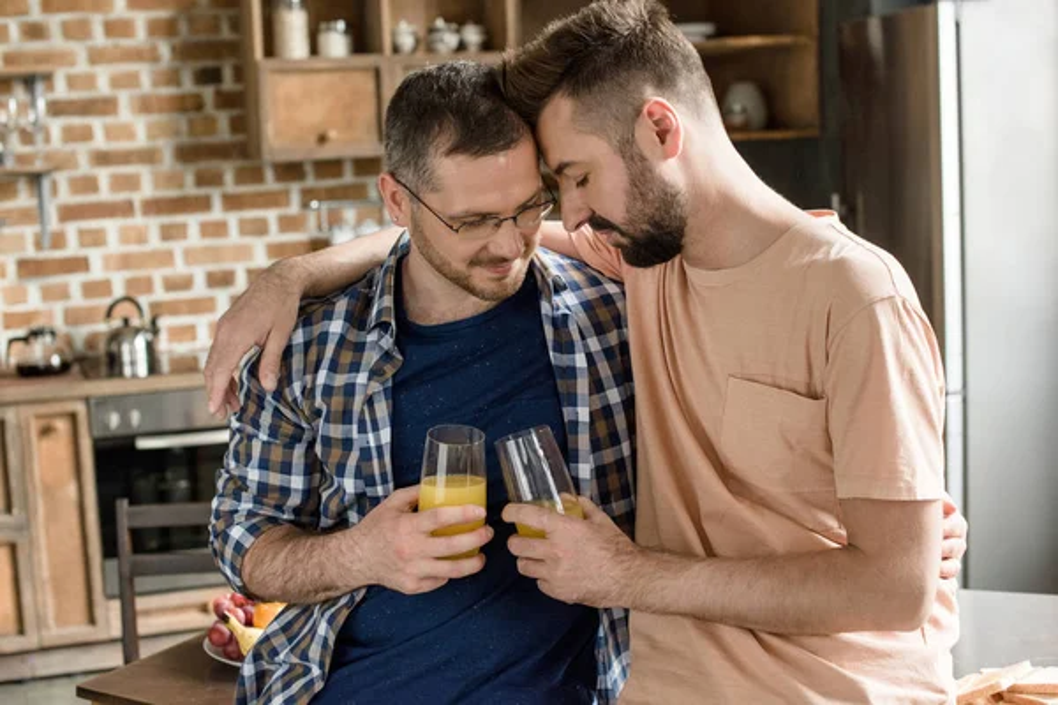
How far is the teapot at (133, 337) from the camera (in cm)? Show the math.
Edge pixels: (131, 295), (129, 378)
True size ≈ 26.1 cm
Size in the image = sqrt((131 - 129)^2 + (378 - 295)^2) = 83 px
Focal length ≈ 1420 px
Distance from the camera = focal length * true size / size in the image = 1420 * 26.1 / 83 = 446.5 cm
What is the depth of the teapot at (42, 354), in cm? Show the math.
Edge pixels: (4, 355), (72, 355)
True size ≈ 21.9 cm
Size in the image = 72 - 4 = 68 px
Distance from the camera = focal length * true size / size in the image = 1420 * 21.9 / 68 = 457.3 cm
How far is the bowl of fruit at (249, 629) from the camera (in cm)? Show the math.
Edge pixels: (211, 601), (277, 615)
True size ≈ 11.2 cm
Size in the image = sqrt((277 - 211)^2 + (615 - 601)^2) = 67 px
Distance from the camera = focal length * true size / size in the image = 1420 * 11.2 / 67 = 237.4 cm
